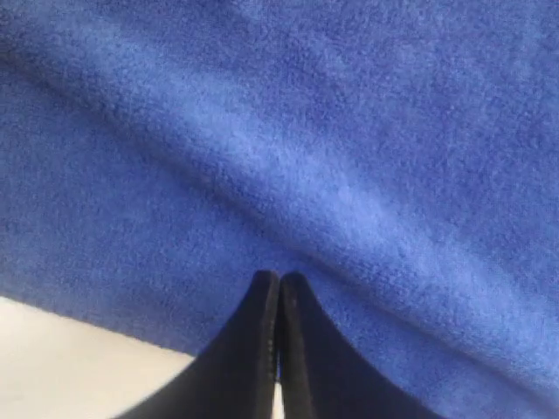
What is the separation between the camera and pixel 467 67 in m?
0.129

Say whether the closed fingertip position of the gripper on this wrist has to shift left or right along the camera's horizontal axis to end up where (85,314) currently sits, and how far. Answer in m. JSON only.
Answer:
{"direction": "left", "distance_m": 0.062}

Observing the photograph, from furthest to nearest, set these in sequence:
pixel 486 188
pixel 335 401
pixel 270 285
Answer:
pixel 486 188 → pixel 270 285 → pixel 335 401

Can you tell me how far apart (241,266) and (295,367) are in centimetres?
6.9

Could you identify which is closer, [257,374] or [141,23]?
[257,374]

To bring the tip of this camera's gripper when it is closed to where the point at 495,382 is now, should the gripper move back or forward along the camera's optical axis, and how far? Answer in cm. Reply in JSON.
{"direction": "forward", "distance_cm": 3.3}

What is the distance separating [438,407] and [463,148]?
0.303ft

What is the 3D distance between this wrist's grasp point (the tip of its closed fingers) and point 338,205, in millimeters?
36

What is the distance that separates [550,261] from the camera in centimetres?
14.4

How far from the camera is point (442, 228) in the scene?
14.1 centimetres

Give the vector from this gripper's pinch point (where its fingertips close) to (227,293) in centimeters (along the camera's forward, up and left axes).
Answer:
(2.2, -0.2, 1.6)

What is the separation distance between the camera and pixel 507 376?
0.494 feet

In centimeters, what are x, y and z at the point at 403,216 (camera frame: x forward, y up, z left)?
(13.9, -0.8, -4.1)

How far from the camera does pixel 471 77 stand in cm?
13.0

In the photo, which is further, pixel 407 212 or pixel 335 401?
pixel 407 212

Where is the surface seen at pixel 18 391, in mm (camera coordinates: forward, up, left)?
(147, -68, 88)

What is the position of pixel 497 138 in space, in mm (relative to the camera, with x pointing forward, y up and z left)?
(134, 16, -68)

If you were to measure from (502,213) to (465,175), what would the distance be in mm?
18

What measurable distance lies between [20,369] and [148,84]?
0.105 metres

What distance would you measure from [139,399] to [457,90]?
14.6 cm

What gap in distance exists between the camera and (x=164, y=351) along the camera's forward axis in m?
0.146

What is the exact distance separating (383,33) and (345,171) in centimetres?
4.2

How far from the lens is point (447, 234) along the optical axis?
0.141 meters

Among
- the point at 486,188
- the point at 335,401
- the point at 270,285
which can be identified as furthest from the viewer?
the point at 486,188

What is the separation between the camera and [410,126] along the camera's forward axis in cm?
13.3

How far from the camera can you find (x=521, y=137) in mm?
134

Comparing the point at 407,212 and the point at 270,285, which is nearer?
the point at 270,285
